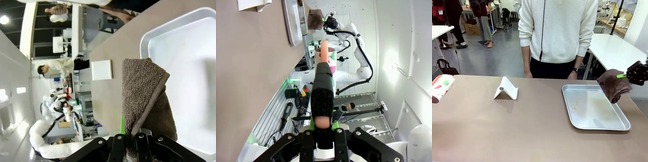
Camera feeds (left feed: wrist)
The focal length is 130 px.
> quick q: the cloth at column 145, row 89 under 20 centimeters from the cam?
Yes
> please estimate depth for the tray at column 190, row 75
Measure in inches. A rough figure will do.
Depth: 11 inches.
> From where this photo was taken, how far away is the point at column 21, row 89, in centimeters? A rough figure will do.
Roughly 379 centimeters.
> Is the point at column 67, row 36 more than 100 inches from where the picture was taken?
Yes
